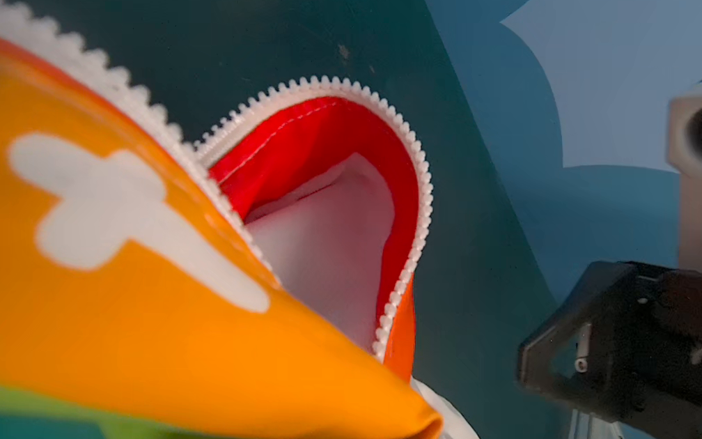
what depth is the spot at (530, 168) at
[A] 0.408 m
[B] 0.658 m
[C] 0.156 m
[D] 0.253 m
B
which is nearer, the spot at (643, 278) or the spot at (420, 72)
[A] the spot at (420, 72)
[B] the spot at (643, 278)
B
Need depth of the spot at (697, 353) from the camera.
[A] 0.510 m
[B] 0.890 m
[C] 0.167 m
[D] 0.292 m
C
I'd like to know the distance between the spot at (420, 72) and the spot at (647, 139).
[A] 0.318 m
[B] 0.084 m
[C] 0.163 m
A
From the camera's viewpoint, is the spot at (675, 328) closer in than the spot at (647, 139)?
[A] No
[B] Yes
B
